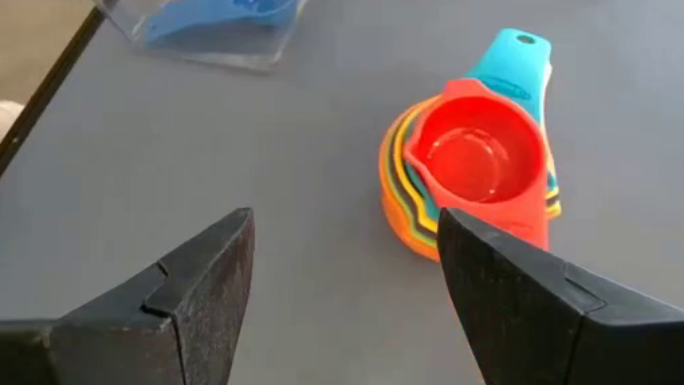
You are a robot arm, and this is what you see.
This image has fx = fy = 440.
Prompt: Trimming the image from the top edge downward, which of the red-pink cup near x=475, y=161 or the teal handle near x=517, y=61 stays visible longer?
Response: The red-pink cup

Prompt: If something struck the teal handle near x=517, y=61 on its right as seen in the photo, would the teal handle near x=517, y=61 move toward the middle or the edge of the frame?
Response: The middle

